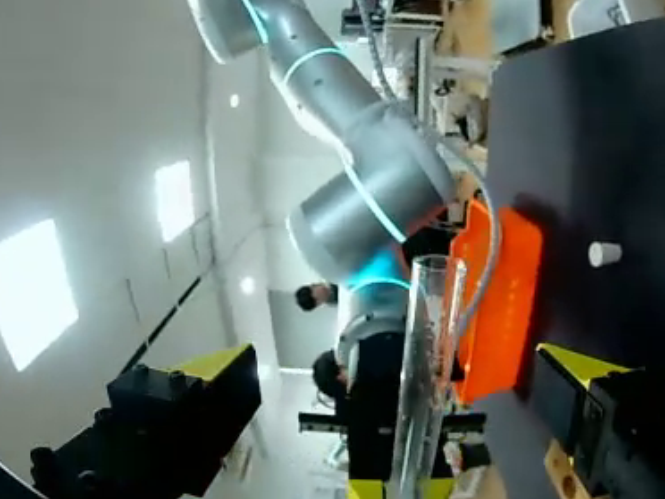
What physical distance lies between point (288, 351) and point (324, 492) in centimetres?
253.1

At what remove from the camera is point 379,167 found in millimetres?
375

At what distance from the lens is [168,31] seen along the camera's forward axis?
8.489 ft

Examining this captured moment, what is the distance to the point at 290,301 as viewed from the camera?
594.4 centimetres

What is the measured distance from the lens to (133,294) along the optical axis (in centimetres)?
248.5

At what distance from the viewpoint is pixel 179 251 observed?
3.252 m

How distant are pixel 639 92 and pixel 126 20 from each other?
2836mm

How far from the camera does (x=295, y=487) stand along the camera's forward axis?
14.642 feet

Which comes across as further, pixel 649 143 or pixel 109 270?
pixel 109 270

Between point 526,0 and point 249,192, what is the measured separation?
13.610 feet

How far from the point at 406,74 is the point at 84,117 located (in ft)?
6.129

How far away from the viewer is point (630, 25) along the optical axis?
0.210 metres

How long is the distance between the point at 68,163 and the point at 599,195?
2.328m

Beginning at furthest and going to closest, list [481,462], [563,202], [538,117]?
[481,462] > [538,117] > [563,202]

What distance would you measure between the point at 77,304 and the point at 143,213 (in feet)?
3.208

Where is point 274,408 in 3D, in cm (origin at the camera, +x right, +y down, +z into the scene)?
(-101.8, 261.7, 584.3)

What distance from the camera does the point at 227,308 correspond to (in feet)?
13.920

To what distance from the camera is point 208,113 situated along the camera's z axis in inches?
137.24

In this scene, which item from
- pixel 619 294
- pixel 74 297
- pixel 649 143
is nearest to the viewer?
pixel 649 143

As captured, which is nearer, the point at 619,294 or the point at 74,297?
the point at 619,294

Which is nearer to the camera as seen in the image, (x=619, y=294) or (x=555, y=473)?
(x=555, y=473)

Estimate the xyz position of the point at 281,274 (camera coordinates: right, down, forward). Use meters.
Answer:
(-0.782, 0.388, 5.784)

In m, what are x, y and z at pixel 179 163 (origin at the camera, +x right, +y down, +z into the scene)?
(-1.369, -0.716, 3.107)
